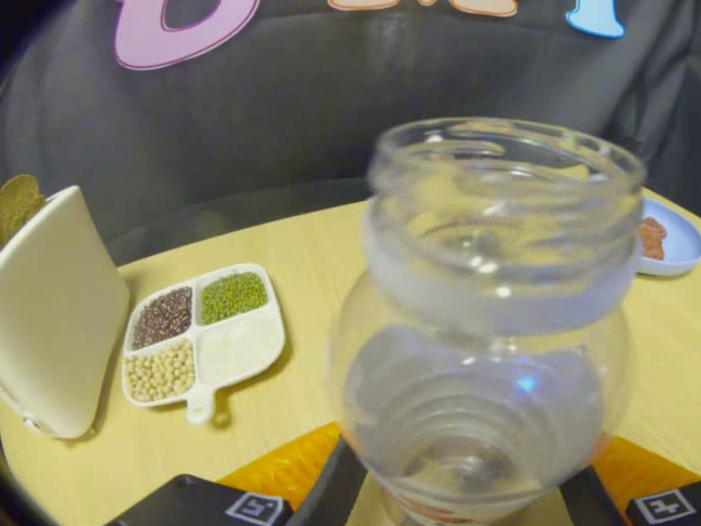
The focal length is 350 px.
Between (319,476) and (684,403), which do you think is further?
(684,403)

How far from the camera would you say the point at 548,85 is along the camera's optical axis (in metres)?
0.526

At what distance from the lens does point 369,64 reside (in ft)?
1.562

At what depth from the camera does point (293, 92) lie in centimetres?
48.6

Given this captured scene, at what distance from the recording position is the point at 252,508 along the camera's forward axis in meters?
0.071

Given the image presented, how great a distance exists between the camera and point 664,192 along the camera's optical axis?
67.2cm

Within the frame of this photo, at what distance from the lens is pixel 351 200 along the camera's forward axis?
62.2 cm

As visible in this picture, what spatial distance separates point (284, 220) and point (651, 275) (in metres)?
0.449

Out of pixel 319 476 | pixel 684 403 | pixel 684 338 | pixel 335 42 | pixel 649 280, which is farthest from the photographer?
pixel 335 42

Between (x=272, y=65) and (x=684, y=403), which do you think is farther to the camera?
(x=272, y=65)

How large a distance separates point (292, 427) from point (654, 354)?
28.8cm

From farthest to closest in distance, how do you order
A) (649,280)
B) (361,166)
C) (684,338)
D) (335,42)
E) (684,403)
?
1. (361,166)
2. (335,42)
3. (649,280)
4. (684,338)
5. (684,403)

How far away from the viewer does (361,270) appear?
34.4 centimetres

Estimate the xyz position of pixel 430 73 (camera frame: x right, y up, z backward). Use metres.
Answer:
(0.102, 0.360, -0.498)

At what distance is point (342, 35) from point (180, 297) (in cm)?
46.0

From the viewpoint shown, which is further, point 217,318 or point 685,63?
point 685,63

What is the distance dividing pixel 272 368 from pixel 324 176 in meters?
0.417

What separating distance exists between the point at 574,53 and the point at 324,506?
81.2 centimetres

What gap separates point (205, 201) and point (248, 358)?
0.405 meters

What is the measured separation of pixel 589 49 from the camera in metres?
0.473

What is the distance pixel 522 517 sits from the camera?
12.5 cm

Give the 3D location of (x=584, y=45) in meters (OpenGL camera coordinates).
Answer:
(0.410, 0.534, -0.470)

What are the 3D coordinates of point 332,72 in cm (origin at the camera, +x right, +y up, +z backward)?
(-5.5, 33.2, -47.7)
